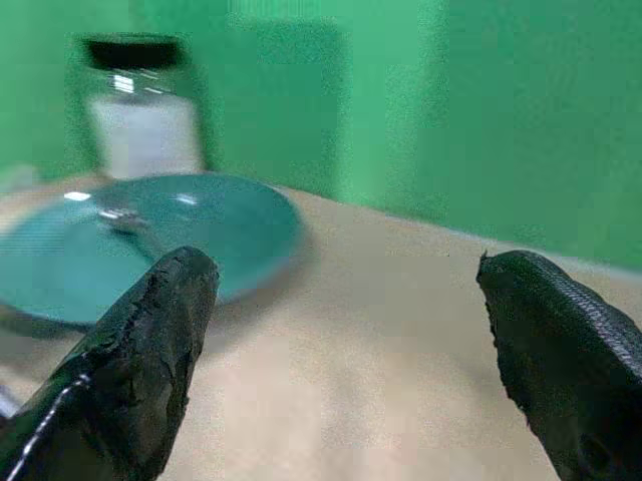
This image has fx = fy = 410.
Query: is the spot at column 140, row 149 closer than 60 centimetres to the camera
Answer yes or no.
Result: yes
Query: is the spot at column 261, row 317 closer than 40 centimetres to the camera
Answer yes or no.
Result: yes
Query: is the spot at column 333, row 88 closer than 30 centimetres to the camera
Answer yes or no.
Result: no
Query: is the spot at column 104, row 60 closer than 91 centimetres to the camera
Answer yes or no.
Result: yes
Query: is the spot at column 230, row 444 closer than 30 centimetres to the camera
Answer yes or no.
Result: yes
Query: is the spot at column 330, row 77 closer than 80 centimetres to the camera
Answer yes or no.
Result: yes
